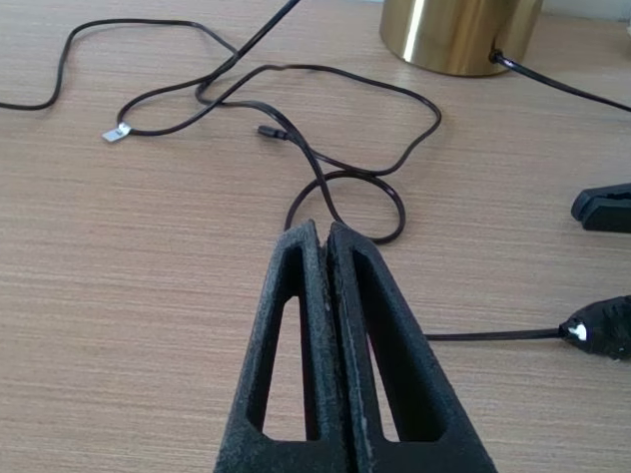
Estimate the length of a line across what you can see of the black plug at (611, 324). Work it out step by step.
Real size ≈ 3.1 cm
Opposite edges: (603, 300), (623, 359)
Apparent size = √((623 - 603)² + (359 - 300)²) = 62 px
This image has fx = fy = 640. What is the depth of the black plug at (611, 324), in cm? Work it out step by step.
Distance = focal length · real size / apparent size = 640 · 3.1 / 62 = 32.0 cm
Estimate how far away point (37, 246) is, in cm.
35.6
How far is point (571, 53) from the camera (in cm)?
51.8
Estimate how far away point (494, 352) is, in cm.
32.6
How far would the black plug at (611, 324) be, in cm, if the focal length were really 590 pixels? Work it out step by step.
Distance = focal length · real size / apparent size = 590 · 3.1 / 62 = 29.5 cm
